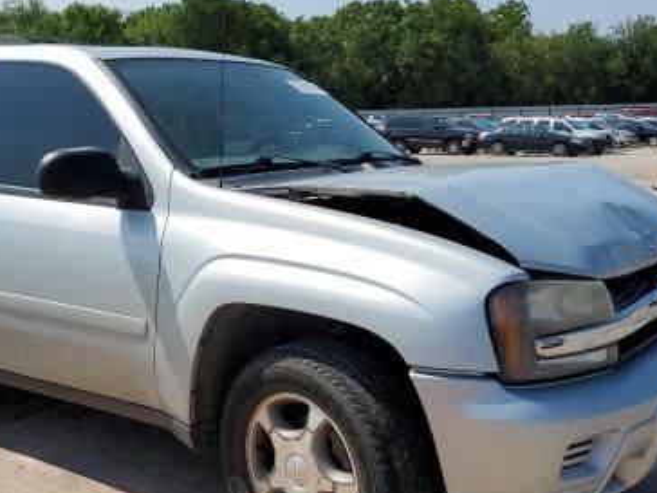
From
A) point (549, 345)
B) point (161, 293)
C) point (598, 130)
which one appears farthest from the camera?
point (598, 130)

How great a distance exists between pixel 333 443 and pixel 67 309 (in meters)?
1.26

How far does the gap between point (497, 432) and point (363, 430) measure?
1.36 ft

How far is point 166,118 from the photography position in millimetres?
3900

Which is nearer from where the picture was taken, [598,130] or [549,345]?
[549,345]

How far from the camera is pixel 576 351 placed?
3.06m

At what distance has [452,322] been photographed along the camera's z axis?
2921 millimetres

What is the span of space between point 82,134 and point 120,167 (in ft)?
1.13

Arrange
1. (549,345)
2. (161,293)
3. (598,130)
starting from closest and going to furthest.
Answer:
(549,345) < (161,293) < (598,130)

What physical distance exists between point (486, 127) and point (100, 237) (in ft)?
139

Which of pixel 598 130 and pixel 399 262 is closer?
pixel 399 262

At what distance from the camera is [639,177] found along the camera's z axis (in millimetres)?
29748

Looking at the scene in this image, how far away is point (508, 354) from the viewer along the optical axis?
2922 mm

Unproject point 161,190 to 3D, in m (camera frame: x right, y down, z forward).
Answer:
(-0.62, -0.21, 3.65)

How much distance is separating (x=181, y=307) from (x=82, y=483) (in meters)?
1.23

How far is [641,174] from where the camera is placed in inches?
1227

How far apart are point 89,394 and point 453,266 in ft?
5.74

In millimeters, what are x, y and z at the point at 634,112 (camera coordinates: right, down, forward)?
(23335, -10158, 78588)

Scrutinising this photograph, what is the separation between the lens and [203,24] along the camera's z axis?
6158 centimetres

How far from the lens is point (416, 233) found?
312 centimetres

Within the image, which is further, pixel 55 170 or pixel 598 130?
pixel 598 130

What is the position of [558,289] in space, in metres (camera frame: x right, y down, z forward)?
(0.70, 0.13, 3.07)

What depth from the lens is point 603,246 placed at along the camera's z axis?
3309 mm
